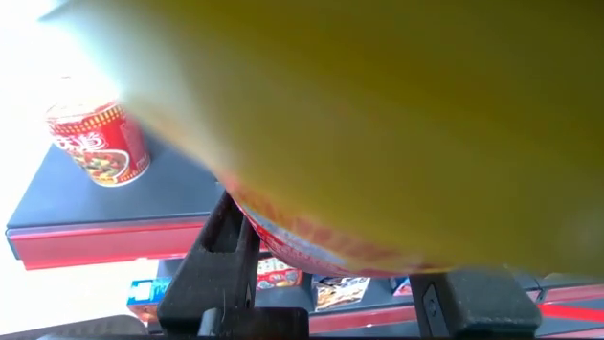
Q: Let me know the depth of the point at [115, 242]. Answer in millimetres.
A: 310 mm
Q: Guess how far the point at [323, 312] is from the lens. Answer in millimetres.
A: 651 mm
Q: camera-to-point at [151, 290] minus camera-to-point at [87, 223] (millimetres)?
A: 257 mm
Q: Does the gap between the lens and the point at [62, 139] exceed 620 mm?
A: no
Q: Please determine whether the point at [320, 292] is closer to the camera than the point at [144, 248].
A: no
Q: how far between the point at [87, 223] and the point at [320, 292]
Answer in millimetres.
A: 409 mm
